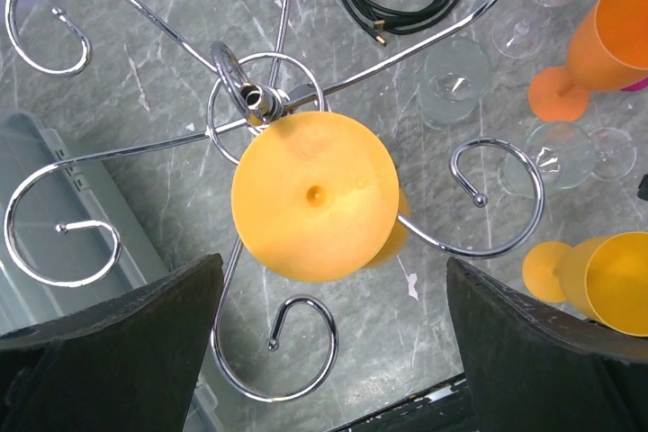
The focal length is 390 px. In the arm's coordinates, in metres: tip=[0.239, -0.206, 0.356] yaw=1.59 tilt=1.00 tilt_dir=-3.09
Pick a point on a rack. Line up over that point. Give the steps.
Rack: pixel (264, 103)
Where the gripper would land: (336, 263)
Error right in the picture ≈ -0.031 m
Error up in the picture ≈ 0.068 m
Picture right, in the arm's axes = (cos(yaw), sin(yaw)) = (cos(1.59), sin(1.59)) = (-0.019, 1.000)
Picture up, in the arm's axes = (-sin(yaw), cos(yaw)) = (-1.000, -0.019)
Move = error right × picture right + error up × picture up = -0.031 × (-0.019, 1.000) + 0.068 × (-1.000, -0.019) = (-0.067, -0.032) m
Target = tip + move = (0.239, -0.206) + (-0.067, -0.032) = (0.172, -0.238) m
Distance to move = √((-0.067)² + (-0.032)²) = 0.074 m
Lined up already (within 0.02 m)? 0.074 ≥ 0.02, so no
